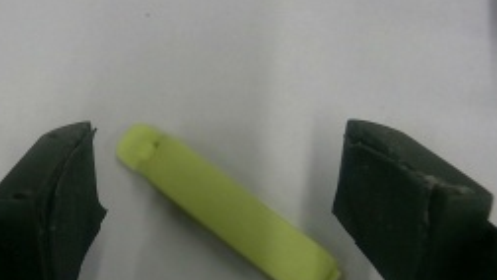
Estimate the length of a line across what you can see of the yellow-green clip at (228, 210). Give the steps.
Physical size ≈ 1.3 cm
Endpoints: (212, 231), (245, 189)
Apparent size = sqrt((245 - 212)^2 + (231 - 189)^2) = 53 px
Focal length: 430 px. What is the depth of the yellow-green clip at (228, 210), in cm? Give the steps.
Depth = focal length * physical size / apparent size = 430 * 1.3 / 53 = 10.5 cm
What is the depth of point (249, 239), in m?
0.101
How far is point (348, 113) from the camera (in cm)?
11.8
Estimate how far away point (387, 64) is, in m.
0.120
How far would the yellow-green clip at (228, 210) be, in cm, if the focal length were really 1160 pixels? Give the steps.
Depth = focal length * physical size / apparent size = 1160 * 1.3 / 53 = 28.5 cm
